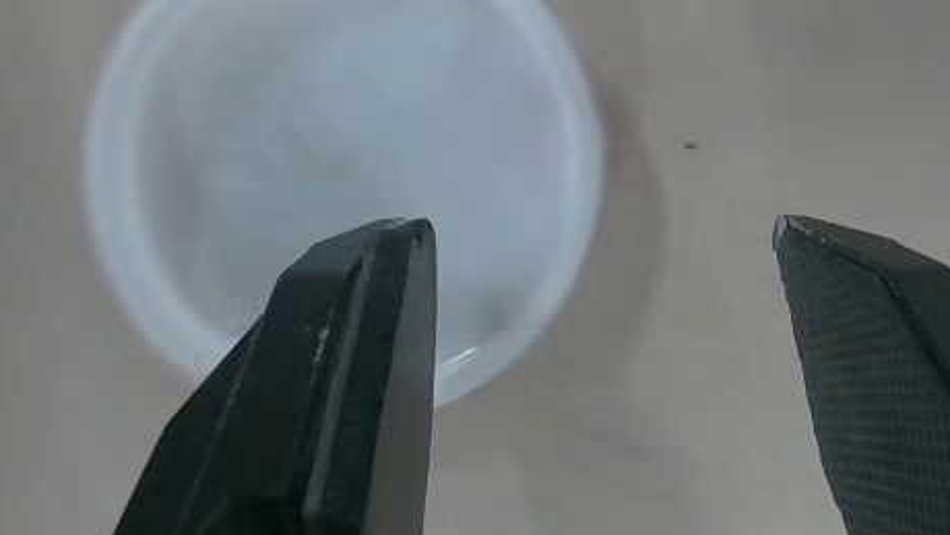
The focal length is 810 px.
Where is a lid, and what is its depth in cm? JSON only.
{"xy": [341, 135], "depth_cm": 11.7}
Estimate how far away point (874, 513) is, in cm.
7.6
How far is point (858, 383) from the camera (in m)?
0.080
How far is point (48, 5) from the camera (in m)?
0.114
